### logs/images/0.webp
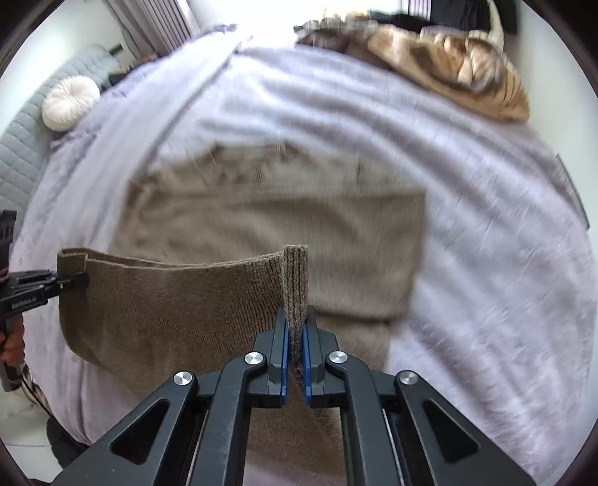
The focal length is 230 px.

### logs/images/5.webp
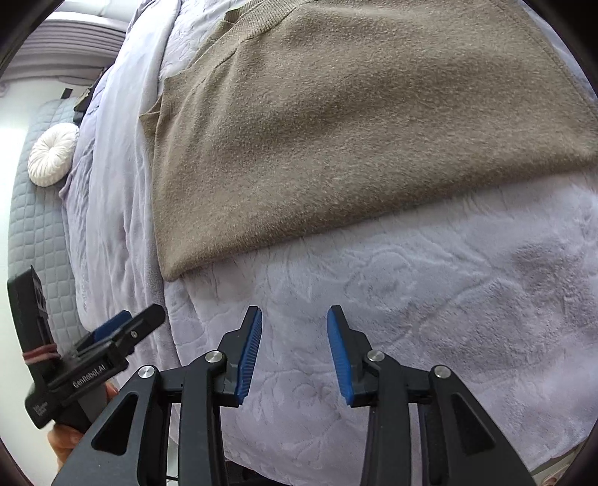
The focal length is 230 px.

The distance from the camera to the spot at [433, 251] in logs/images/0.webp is 0.215 m.
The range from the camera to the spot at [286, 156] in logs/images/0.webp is 0.273 m.
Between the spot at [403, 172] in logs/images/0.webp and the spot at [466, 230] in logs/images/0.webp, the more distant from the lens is the spot at [403, 172] in logs/images/0.webp.
